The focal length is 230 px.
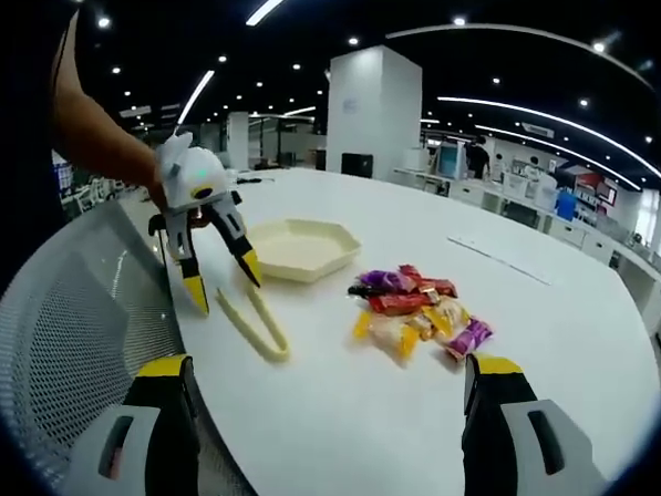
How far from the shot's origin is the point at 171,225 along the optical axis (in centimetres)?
23.3

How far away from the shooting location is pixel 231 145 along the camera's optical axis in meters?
5.445

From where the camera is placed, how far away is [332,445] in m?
0.129

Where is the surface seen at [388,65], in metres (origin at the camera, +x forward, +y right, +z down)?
(2.379, 0.772, -2.464)

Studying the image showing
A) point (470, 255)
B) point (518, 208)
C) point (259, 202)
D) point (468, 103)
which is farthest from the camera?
point (468, 103)

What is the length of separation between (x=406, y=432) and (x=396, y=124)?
339.5cm

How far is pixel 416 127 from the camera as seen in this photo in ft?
10.163

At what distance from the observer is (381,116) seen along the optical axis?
2645mm

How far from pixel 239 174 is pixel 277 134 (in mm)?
4869

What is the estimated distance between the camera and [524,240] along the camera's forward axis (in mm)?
586

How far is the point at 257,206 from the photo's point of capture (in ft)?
2.387

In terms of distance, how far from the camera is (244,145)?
5.619 m

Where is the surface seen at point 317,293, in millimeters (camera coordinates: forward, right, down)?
(314, -18, 62)

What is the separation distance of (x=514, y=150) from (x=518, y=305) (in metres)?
7.295

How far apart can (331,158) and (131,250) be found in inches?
135.72

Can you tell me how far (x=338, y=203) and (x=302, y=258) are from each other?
435 millimetres

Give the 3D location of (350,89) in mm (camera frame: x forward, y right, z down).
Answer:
(2833, 290, -2317)

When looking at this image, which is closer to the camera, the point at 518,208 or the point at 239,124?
the point at 518,208

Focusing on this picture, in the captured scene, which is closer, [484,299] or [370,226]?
[484,299]

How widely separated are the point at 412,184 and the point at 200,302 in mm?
3492

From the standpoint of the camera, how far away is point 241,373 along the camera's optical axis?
0.186 metres

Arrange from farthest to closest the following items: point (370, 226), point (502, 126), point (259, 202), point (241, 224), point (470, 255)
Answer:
point (502, 126) → point (259, 202) → point (370, 226) → point (470, 255) → point (241, 224)

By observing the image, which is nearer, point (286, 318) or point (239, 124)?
point (286, 318)
